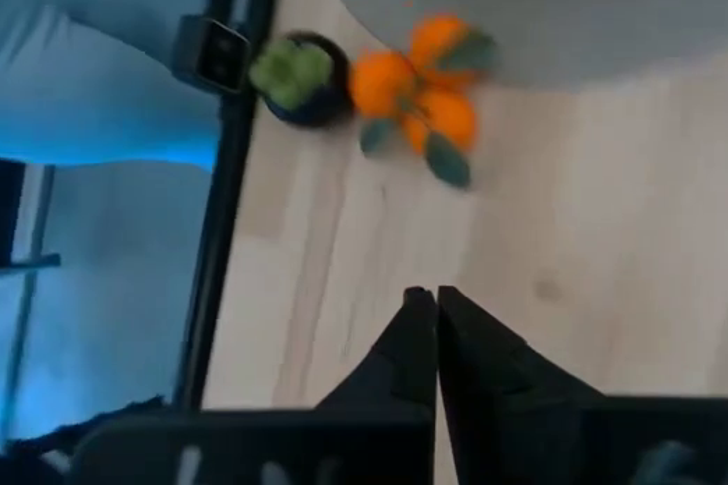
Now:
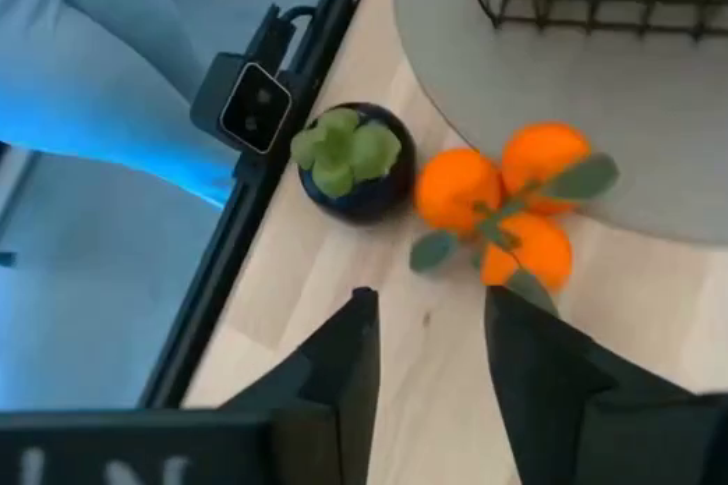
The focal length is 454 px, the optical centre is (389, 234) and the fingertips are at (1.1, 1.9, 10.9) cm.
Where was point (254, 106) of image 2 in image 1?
[219, 54]
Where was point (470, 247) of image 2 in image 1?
[400, 127]
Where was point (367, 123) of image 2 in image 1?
[301, 45]
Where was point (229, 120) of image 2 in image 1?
[202, 69]
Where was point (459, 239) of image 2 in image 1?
[391, 122]
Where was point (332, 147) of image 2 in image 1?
[278, 69]
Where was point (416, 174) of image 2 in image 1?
[350, 78]
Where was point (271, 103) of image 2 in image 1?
[232, 50]
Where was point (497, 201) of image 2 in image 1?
[411, 86]
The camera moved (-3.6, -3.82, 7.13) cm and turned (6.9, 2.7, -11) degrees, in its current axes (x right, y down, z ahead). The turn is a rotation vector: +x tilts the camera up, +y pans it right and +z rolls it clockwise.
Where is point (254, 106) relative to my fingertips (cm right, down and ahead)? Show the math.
In image 1: (219, 54)
Lens distortion: small, but there's too little parallax to triangulate reliably
Depth ~ 26.0 cm
Right of the camera = (x - centre x) * depth / focal length = (254 - 389) * 26.0 / 454 = -7.7 cm
Down from the camera = (y - centre y) * depth / focal length = (106 - 234) * 26.0 / 454 = -7.3 cm
From the fingertips = (right, down, depth) - fingertips = (-7.7, -7.3, 26.0) - (1.1, 1.9, 10.9) = (-8.8, -9.2, 15.1) cm
Between the fingers? no
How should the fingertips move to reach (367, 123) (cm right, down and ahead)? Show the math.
In image 1: (301, 45)
Lens distortion: small
Without the rotation = (301, 45) rotated by (-6.9, -2.7, 11) degrees = (314, 90)
Shift in x = 314 - 367 = -53 px
Pixels from centre = 314 - 389 = -75 px
Depth = (focal length * move right - pixels from centre * move ahead) / shift = (454 * (-3.6) - (-75) * 7.13) / (-53) = (-1634.4 - (-534.75)) / (-53) = -1099.65 / (-53) = 20.7 cm
Right of the camera = (x - centre x) * depth / focal length = (367 - 389) * 20.7 / 454 = -1.0 cm
Down from the camera = (y - centre y) * depth / focal length = (123 - 234) * 20.7 / 454 = -5.1 cm
From the fingertips = (right, down, depth) - fingertips = (-1.0, -5.1, 20.7) - (1.1, 1.9, 10.9) = (-2.1, -7.0, 9.8) cm
Between the fingers? no
